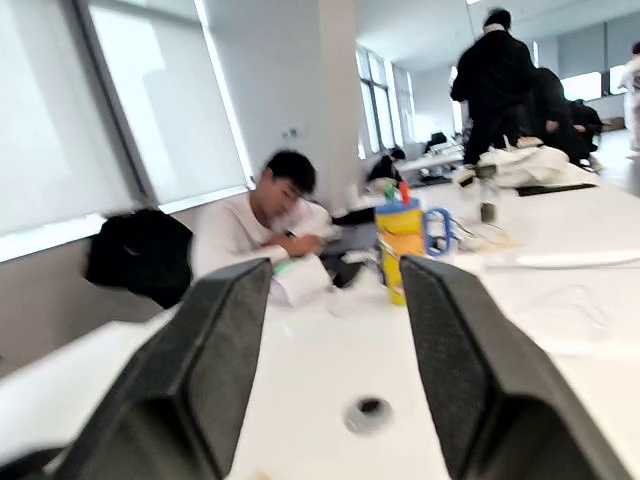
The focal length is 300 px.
* **greater camera distance (the point at 548,285, the point at 437,409):** the point at 548,285
* **the point at 61,111 depth estimate:** 1626 millimeters
* **deeper object, the point at 610,299 vs the point at 487,293:** the point at 610,299
* **lens-to-point at 250,233 distance:** 1176 millimeters
* **the point at 548,285–the point at 487,293 distance:** 617 millimeters
* **depth of the point at 314,291:** 733 millimeters
